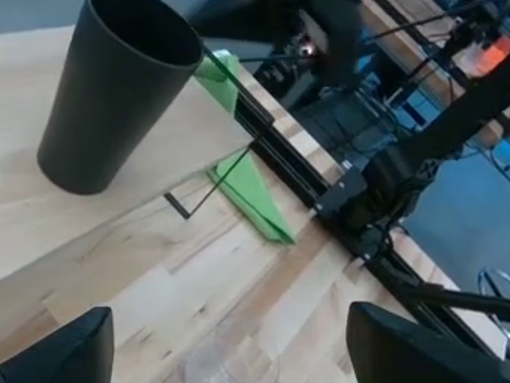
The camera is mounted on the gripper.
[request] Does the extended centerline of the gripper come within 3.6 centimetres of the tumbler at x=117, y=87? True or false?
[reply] False.
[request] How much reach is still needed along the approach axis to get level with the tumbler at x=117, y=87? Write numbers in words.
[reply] Twenty centimetres.
